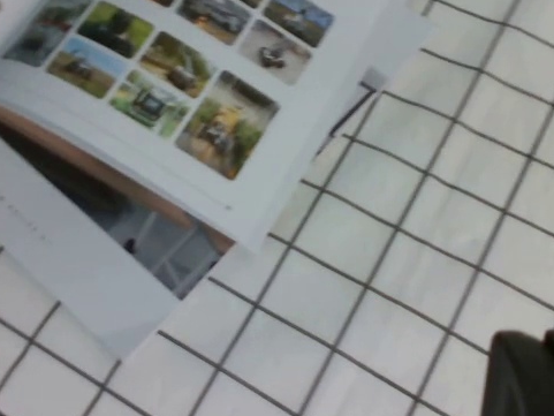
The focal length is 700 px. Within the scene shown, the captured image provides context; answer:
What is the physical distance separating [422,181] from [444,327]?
88 millimetres

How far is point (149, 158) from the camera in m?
0.382

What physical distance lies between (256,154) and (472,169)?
0.135 m

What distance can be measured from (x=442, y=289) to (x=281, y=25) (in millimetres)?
182

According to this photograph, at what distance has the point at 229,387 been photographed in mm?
388

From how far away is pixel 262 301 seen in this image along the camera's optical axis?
1.322ft

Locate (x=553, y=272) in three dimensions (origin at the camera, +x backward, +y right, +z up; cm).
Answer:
(-40.5, 15.7, -3.7)

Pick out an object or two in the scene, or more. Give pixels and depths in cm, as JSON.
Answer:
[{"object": "booklet", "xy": [69, 240], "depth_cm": 40.1}, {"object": "page", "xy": [184, 21], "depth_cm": 40.8}]

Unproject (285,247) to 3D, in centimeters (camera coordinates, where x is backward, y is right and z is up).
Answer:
(-41.3, 0.5, -2.3)

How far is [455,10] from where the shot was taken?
463 mm

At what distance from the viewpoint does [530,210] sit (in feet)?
1.374

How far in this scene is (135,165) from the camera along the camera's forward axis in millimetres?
380

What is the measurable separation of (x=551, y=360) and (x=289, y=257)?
0.309 meters

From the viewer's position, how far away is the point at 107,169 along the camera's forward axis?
41.3 centimetres

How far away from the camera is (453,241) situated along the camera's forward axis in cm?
41.3
